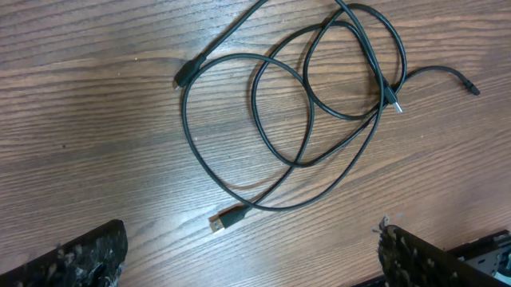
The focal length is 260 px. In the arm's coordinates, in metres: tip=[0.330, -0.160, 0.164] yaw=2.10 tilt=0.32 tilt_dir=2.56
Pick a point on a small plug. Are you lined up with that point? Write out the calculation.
Small plug: pixel (188, 70)
Spot straight below the gripper: (205, 125)
Gap right in the picture ≈ -0.013 m
Gap up in the picture ≈ 0.051 m
Picture right, in the arm's axes = (cos(yaw), sin(yaw)) = (cos(2.10), sin(2.10)) = (-0.505, 0.863)
Picture up, in the arm's axes = (-sin(yaw), cos(yaw)) = (-0.863, -0.505)
Move = gap right × picture right + gap up × picture up = -0.013 × (-0.505, 0.863) + 0.051 × (-0.863, -0.505) = (-0.037, -0.037) m
Goal = tip + move = (0.330, -0.160) + (-0.037, -0.037) = (0.293, -0.197) m
Distance to move = √((-0.037)² + (-0.037)²) = 0.052 m
Lined up (within 0.02 m)? 0.052 ≥ 0.02, so no
